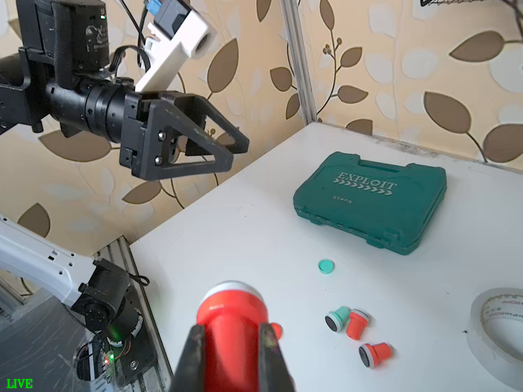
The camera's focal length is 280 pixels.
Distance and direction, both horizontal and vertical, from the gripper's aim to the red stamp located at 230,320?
0.1 cm to the left, 0.7 cm up.
